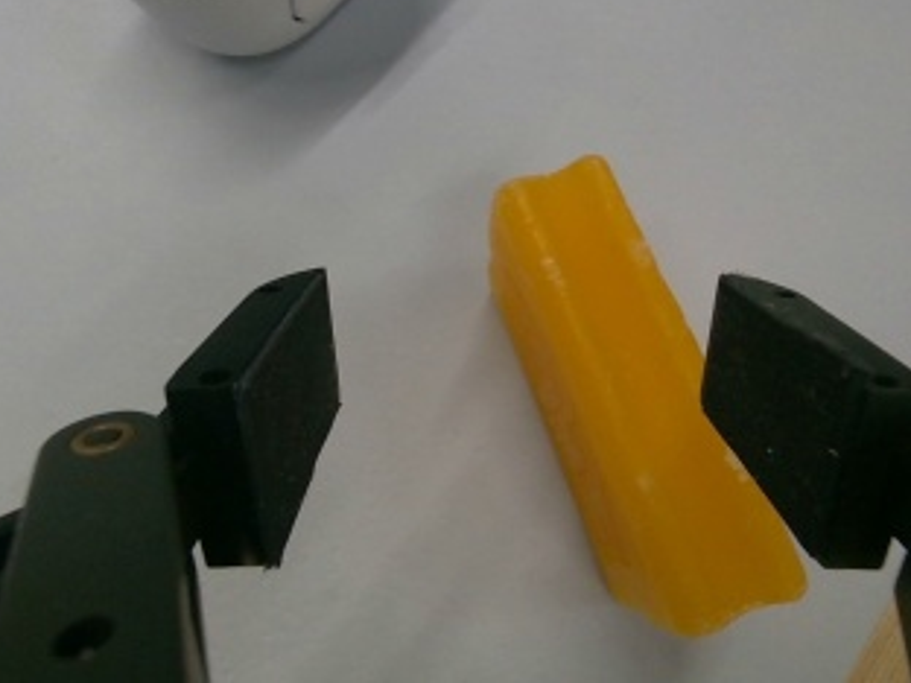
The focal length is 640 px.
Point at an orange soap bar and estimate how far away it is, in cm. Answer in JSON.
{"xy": [696, 553], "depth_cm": 13.7}
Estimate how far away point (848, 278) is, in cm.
22.4
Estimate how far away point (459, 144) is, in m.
0.236
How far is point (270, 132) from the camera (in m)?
0.235
